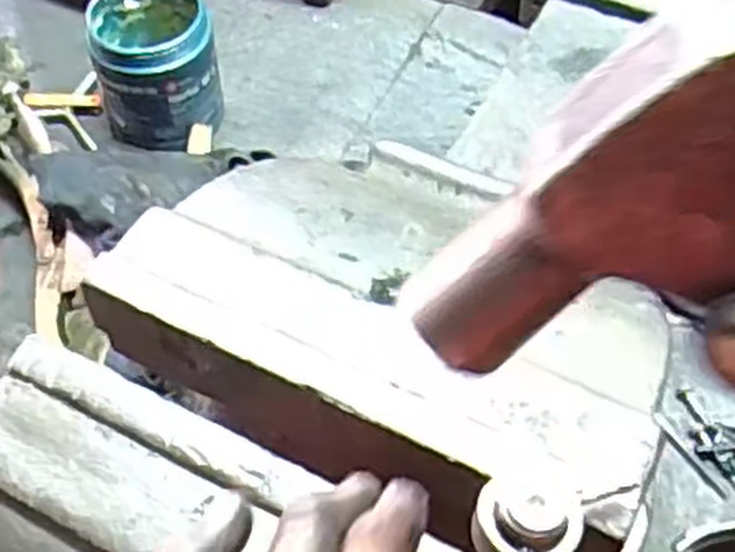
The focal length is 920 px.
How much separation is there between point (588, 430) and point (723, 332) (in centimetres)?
12.5

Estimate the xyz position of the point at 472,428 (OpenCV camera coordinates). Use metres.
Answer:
(0.032, 0.047, 0.285)

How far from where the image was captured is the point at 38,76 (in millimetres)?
775

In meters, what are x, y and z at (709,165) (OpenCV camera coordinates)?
(0.054, -0.017, 0.151)

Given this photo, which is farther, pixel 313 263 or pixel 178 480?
pixel 313 263

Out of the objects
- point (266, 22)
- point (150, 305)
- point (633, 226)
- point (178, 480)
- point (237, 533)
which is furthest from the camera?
point (266, 22)

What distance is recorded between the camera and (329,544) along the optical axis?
9.05 inches

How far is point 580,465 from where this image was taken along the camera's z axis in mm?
275

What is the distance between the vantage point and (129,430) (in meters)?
0.28

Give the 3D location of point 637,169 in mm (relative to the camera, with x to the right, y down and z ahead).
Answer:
(44, -17, 154)

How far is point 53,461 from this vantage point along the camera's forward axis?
279 mm

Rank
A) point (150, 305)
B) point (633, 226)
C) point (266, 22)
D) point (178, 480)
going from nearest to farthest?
point (633, 226), point (178, 480), point (150, 305), point (266, 22)

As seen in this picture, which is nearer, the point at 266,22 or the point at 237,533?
the point at 237,533

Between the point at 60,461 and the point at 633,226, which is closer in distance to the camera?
the point at 633,226

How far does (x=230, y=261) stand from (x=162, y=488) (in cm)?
9.0

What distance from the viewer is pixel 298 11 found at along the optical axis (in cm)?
82.6

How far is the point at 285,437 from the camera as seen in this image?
319mm

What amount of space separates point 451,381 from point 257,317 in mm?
69

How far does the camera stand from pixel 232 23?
82.2 centimetres

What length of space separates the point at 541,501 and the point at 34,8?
73.9cm

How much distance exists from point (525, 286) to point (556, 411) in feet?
0.40

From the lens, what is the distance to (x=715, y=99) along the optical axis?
143 mm

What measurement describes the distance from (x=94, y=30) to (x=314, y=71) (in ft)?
0.64
